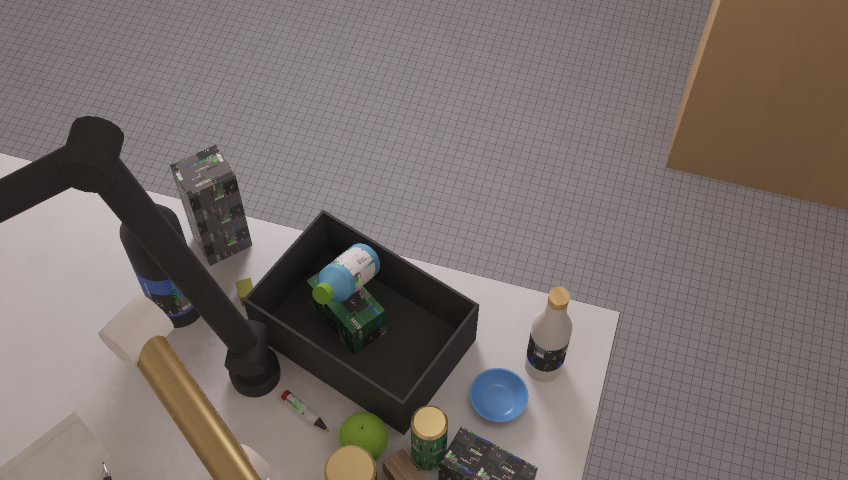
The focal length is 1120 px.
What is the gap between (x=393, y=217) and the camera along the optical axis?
279.6 cm

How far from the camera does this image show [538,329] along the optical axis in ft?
5.391

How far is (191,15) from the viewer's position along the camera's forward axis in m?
3.143

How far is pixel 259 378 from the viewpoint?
67.90 inches

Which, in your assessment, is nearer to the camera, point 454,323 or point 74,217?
point 454,323

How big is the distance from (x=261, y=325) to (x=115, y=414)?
0.280 metres

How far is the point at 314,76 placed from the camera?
3031mm

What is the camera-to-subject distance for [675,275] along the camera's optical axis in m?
2.713

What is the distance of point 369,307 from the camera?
5.710 ft

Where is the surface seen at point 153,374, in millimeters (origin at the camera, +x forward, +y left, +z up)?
(1294, 314, -156)

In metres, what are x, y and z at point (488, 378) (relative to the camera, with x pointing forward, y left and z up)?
(1.751, -0.101, -0.217)

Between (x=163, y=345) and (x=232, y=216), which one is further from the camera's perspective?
(x=232, y=216)

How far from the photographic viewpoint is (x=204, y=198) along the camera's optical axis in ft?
5.624

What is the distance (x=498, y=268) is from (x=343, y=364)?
112.3 cm

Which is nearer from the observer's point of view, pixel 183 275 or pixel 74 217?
pixel 183 275

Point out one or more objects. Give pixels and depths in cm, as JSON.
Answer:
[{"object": "bottle", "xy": [346, 274], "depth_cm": 167.7}, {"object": "box", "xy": [212, 204], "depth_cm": 173.7}]

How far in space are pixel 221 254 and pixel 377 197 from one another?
1.001 m

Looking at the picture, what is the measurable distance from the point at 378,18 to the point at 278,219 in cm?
71.1
